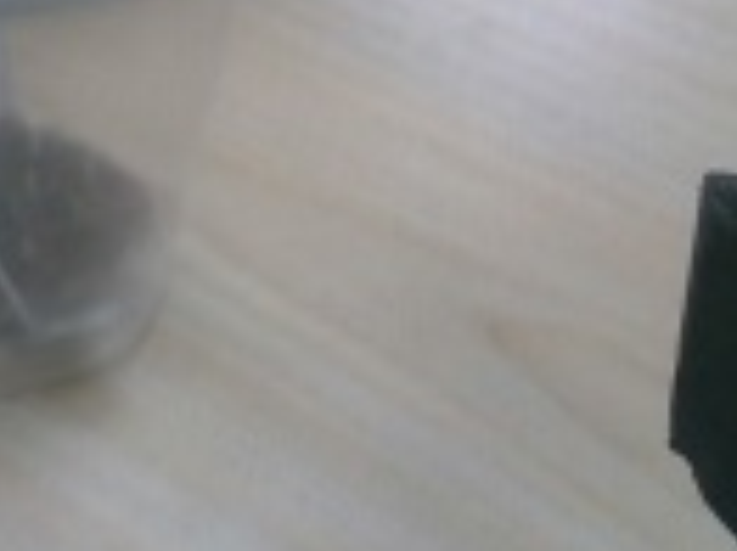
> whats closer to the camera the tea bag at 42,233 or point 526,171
The tea bag at 42,233
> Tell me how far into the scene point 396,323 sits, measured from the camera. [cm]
20.8 cm
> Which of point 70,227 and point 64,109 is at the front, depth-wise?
Point 64,109
